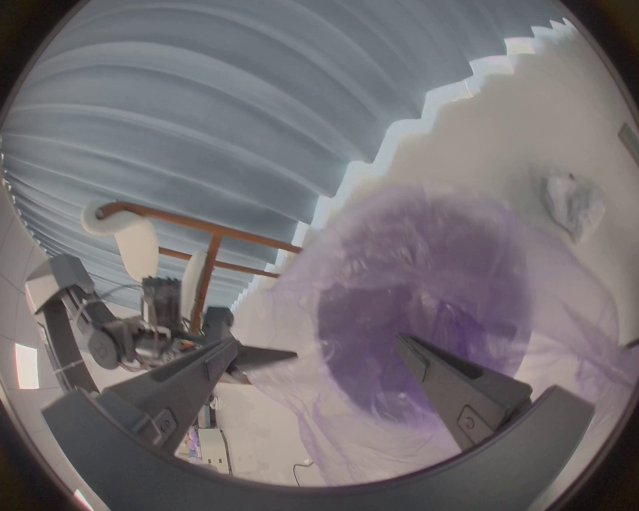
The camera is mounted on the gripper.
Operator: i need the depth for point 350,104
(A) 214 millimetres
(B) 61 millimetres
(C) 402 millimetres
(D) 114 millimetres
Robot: (C) 402 millimetres
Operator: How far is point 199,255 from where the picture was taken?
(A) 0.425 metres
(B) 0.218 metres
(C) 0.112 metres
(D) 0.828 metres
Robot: (A) 0.425 metres
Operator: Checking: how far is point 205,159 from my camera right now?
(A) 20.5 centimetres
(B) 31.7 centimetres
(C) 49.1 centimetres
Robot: (C) 49.1 centimetres
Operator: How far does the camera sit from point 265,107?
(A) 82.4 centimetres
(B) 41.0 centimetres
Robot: (B) 41.0 centimetres
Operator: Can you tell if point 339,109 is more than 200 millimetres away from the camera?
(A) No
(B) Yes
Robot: (B) Yes
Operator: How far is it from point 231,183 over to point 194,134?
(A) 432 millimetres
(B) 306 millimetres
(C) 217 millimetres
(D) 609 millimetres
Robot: (C) 217 millimetres
